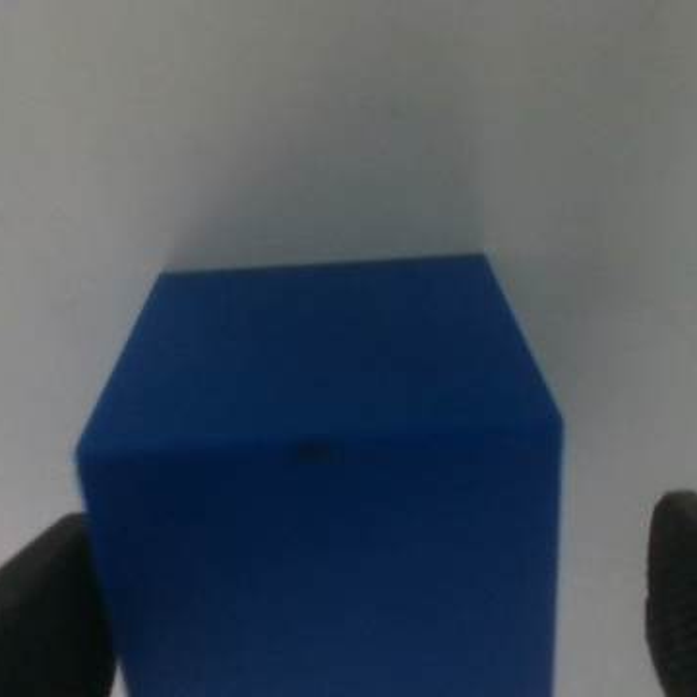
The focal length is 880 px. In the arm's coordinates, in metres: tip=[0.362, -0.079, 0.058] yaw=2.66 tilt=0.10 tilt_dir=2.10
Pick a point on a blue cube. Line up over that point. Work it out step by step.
Blue cube: at (320, 465)
Going straight down, the gripper lands at: (388, 575)
Gap right in the picture ≈ -0.009 m
Gap up in the picture ≈ 0.027 m
Picture right, in the arm's axes = (cos(yaw), sin(yaw)) = (cos(2.66), sin(2.66)) = (-0.886, 0.463)
Picture up, in the arm's axes = (-sin(yaw), cos(yaw)) = (-0.463, -0.886)
Move = gap right · picture right + gap up · picture up = -0.009 · (-0.886, 0.463) + 0.027 · (-0.463, -0.886) = (-0.005, -0.028) m
Goal = tip + move = (0.362, -0.079) + (-0.005, -0.028) = (0.357, -0.107) m
Length of the move = √((-0.005)² + (-0.028)²) = 0.028 m
Lined up already (within 0.02 m)? 0.028 ≥ 0.02, so no
